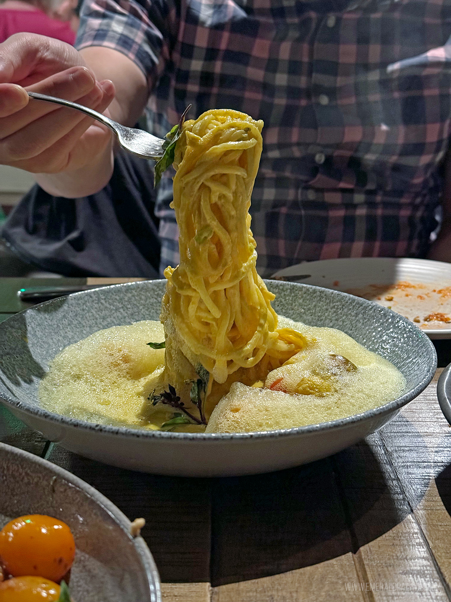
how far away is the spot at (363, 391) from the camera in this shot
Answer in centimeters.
43.9 centimetres
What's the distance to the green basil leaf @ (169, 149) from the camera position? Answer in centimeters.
45.8 centimetres
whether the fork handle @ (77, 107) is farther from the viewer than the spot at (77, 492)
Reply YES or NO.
YES
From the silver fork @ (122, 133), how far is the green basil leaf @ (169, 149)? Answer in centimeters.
4.9 centimetres
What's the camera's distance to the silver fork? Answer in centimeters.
49.4 centimetres
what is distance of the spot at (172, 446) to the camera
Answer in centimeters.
37.1 centimetres
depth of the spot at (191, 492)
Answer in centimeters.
41.3 centimetres
